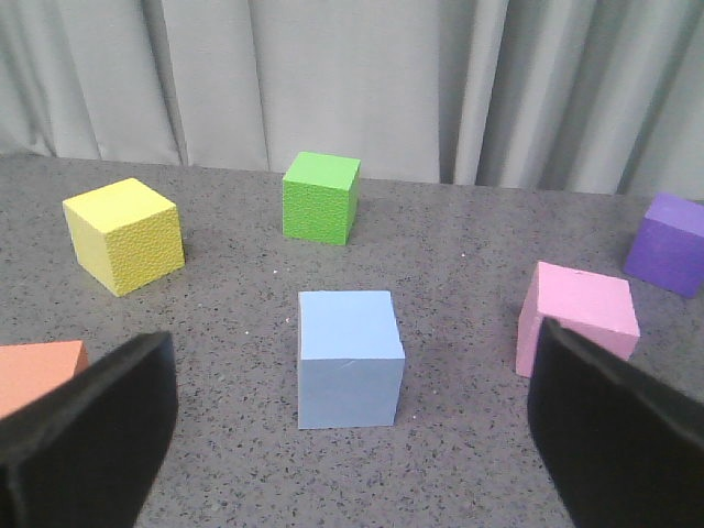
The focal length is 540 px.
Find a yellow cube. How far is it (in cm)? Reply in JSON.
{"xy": [123, 226], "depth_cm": 39.6}
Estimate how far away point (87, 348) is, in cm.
37.6
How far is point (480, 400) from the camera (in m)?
0.36
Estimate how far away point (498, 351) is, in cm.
40.1
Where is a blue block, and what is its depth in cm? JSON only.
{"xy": [350, 349], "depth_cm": 30.9}
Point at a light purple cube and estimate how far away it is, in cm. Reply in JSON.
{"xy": [666, 257], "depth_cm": 46.8}
